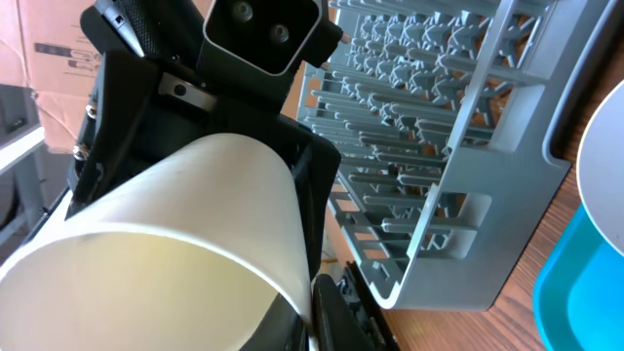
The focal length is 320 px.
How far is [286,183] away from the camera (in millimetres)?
119

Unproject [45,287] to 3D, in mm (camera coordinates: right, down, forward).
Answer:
(-71, 31, 85)

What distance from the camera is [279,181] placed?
0.11 m

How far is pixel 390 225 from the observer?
0.31 metres

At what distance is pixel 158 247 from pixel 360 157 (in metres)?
0.41

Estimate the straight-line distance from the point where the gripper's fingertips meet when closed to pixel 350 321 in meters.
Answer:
0.03

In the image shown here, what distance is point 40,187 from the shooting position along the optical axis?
11.286 feet

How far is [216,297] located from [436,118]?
0.959ft

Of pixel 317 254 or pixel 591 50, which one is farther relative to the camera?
pixel 591 50

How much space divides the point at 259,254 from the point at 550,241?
272 millimetres

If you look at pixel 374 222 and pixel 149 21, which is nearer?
pixel 149 21

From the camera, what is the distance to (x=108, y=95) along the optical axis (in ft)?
0.41

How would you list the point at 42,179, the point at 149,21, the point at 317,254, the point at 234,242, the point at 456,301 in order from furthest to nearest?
the point at 42,179 > the point at 456,301 > the point at 149,21 > the point at 317,254 > the point at 234,242

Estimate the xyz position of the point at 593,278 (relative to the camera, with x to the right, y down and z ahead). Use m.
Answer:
(0.195, 0.072, 0.216)

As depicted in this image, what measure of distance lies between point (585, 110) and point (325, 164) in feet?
0.69

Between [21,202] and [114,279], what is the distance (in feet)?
14.53

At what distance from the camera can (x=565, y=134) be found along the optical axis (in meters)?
0.24

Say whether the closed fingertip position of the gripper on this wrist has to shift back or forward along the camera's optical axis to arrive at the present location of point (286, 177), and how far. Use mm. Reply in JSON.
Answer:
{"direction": "forward", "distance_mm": 29}

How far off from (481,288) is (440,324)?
0.11m

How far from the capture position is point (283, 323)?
64mm

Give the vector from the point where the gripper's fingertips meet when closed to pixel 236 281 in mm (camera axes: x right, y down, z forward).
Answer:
(-28, 6, 26)

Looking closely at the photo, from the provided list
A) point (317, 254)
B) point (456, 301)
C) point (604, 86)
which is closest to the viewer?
point (317, 254)

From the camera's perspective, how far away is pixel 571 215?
235 mm

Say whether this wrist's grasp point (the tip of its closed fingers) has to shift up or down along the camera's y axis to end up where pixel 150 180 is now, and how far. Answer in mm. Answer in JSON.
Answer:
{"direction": "up", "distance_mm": 33}

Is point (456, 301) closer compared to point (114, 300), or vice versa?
point (114, 300)

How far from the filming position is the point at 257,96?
0.16m

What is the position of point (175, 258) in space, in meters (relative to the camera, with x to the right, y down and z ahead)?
(-0.051, 0.032, 0.119)
